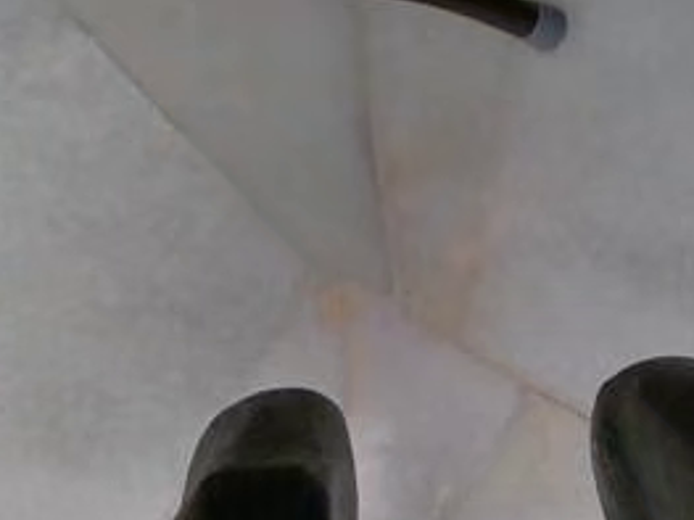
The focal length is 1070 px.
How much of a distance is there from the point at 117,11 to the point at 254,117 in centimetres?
11.0

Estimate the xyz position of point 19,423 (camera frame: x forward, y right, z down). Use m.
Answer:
(0.644, -0.200, 0.100)

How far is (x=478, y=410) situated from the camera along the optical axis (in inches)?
25.11

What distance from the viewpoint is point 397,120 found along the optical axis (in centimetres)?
67.0

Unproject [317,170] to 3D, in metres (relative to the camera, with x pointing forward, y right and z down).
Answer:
(0.666, -0.017, -0.054)

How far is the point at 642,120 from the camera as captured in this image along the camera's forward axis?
2.185 ft

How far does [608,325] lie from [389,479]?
0.162m

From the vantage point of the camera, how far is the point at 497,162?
66.4cm

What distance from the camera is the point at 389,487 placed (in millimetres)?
632

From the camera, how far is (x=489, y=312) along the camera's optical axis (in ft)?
2.125

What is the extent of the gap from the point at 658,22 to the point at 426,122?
0.514 ft

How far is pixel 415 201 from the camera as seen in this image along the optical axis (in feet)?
2.168

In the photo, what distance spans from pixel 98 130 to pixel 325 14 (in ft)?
0.521

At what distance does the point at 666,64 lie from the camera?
67.2 centimetres

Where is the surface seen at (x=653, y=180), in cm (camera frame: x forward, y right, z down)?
(65.9, 18.8, -4.7)

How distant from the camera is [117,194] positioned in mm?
667

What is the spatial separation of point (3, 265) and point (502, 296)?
0.308m

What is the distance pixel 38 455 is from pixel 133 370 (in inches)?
3.06
